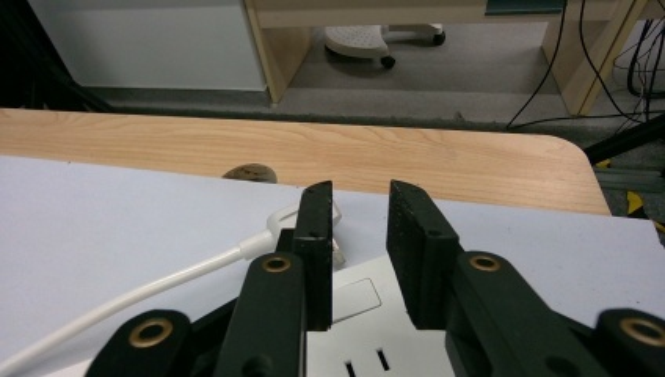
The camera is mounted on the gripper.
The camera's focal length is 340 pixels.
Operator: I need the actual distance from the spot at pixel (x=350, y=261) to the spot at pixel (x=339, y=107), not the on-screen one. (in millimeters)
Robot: Roughly 1328 mm.
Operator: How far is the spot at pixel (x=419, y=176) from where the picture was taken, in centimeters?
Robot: Roughly 25.7 cm.
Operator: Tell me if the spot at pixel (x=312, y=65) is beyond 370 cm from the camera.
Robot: No.
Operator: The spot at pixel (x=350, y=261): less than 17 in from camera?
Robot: Yes.
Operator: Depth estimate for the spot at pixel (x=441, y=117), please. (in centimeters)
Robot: Roughly 133.6 cm.
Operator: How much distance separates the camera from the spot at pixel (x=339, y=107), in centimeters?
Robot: Roughly 145.8 cm.
